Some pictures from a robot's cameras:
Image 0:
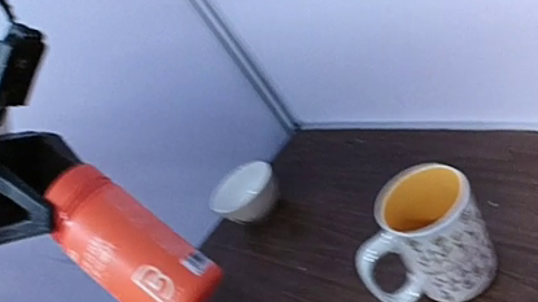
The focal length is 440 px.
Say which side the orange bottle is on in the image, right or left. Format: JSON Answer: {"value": "left"}
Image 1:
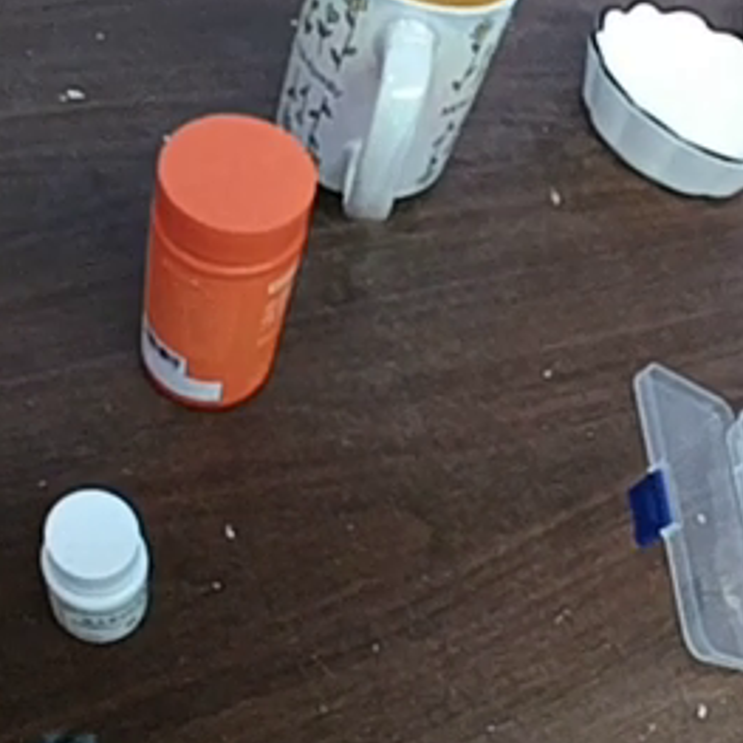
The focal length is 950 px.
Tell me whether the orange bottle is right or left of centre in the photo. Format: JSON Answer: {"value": "left"}
